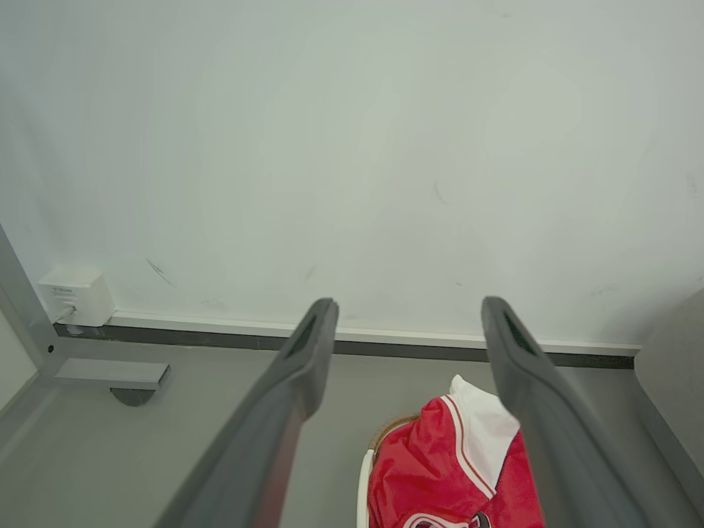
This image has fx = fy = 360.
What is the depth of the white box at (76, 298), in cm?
63.6
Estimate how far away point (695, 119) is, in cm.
52.7
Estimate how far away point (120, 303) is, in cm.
67.2
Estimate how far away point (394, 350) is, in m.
0.763
